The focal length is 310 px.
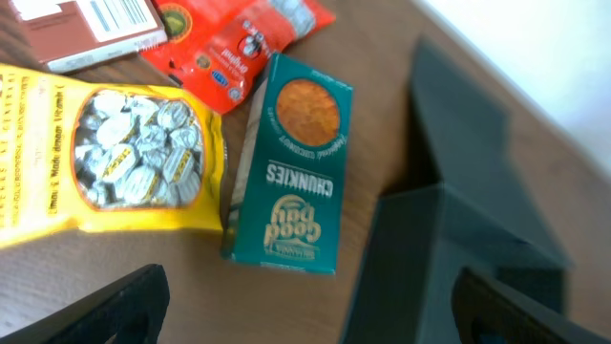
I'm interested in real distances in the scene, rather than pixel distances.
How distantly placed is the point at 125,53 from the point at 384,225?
0.846ft

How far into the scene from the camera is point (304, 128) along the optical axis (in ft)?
0.798

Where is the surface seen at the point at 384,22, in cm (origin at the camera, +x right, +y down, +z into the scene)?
(9.3, -18.4, 37.9)

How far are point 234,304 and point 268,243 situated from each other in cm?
6.2

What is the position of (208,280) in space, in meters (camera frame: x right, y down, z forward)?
(-0.074, 0.080, 0.228)

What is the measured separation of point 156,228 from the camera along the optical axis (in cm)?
21.7

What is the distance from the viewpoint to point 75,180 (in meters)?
0.179

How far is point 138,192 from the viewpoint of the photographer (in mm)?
194

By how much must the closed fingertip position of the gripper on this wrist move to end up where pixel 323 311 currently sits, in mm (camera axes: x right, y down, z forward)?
(14, 87, 172)

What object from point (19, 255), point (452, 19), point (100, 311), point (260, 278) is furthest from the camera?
point (452, 19)

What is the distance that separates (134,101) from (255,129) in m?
0.082

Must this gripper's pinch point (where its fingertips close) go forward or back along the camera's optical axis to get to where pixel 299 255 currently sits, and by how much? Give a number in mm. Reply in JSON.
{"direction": "forward", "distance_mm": 125}

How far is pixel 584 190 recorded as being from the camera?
561 mm

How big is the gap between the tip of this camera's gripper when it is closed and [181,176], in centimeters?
14.6

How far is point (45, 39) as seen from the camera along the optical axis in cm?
18.8

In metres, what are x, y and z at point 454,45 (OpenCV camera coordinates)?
(0.212, -0.184, 0.446)

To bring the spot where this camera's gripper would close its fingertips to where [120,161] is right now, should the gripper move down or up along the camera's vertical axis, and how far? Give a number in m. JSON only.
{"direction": "up", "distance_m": 0.041}

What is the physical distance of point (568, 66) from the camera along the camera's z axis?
461 millimetres

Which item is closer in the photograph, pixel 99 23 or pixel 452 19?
pixel 99 23

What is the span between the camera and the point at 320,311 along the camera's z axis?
0.266 meters

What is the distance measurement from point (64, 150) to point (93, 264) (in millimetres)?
74

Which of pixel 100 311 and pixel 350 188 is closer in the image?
pixel 100 311

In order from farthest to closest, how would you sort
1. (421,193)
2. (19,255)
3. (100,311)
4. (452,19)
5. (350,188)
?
(452,19) → (350,188) → (421,193) → (19,255) → (100,311)

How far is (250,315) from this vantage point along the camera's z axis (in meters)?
0.238

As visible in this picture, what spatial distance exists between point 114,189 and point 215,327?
0.393 feet

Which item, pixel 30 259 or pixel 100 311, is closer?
pixel 100 311

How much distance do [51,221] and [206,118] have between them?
0.112m
